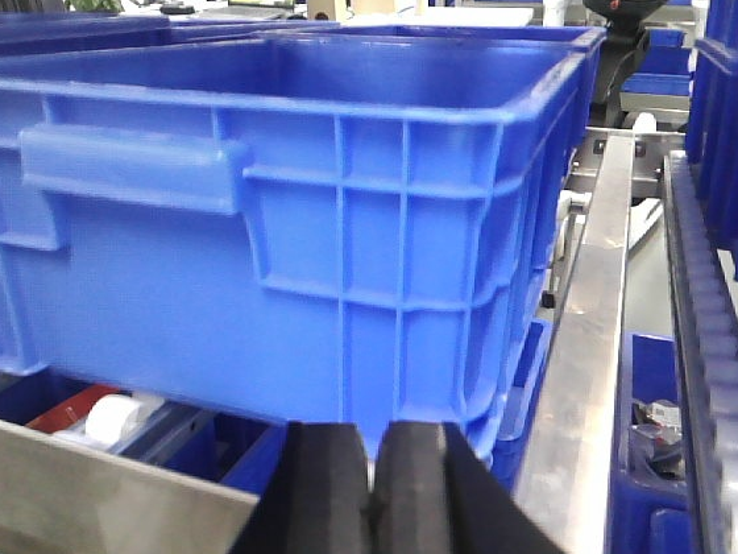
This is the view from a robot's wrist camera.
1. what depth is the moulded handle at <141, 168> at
Roughly 27 centimeters.
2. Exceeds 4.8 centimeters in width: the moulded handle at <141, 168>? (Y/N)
N
